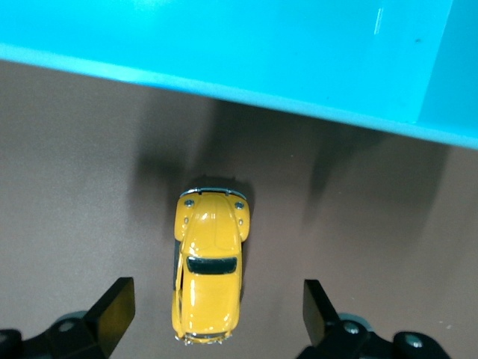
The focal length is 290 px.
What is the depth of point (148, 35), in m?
0.172
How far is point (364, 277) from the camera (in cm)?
23.5
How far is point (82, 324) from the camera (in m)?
0.109
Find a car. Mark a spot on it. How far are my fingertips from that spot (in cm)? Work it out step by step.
Where the fingertips would meet: at (221, 286), depth: about 16.4 cm
Car: at (210, 262), depth: about 18.0 cm
Forward = object depth - fingertip depth = 18.0 - 16.4 = 1.6 cm
Right of the fingertips: about -0.8 cm
Down from the fingertips: about -0.9 cm
Distance = sqrt(forward^2 + right^2 + down^2) = sqrt(1.6^2 + (-0.8)^2 + (-0.9)^2) = 2.0 cm
